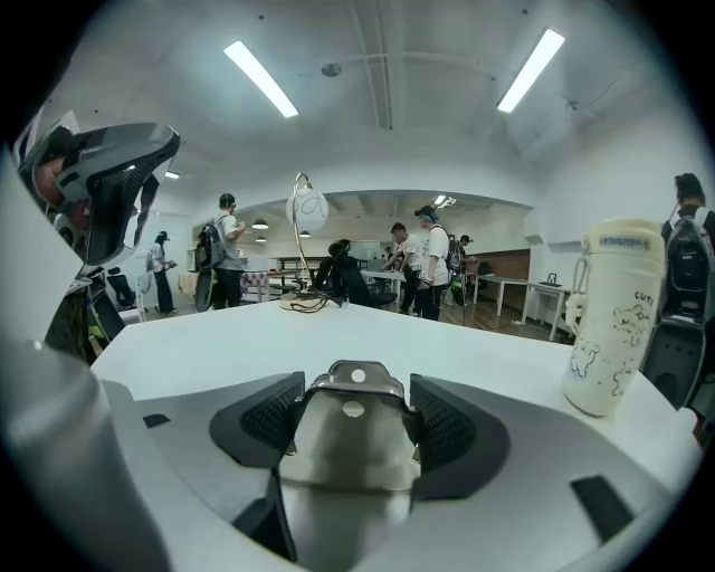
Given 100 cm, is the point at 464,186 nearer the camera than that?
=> No.
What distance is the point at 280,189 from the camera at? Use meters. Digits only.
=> 2.810
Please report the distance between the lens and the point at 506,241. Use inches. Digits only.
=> 125.0
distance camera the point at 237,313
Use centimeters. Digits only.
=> 38.1
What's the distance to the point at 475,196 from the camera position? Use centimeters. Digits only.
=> 225.0
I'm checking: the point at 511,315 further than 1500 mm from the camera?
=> Yes.
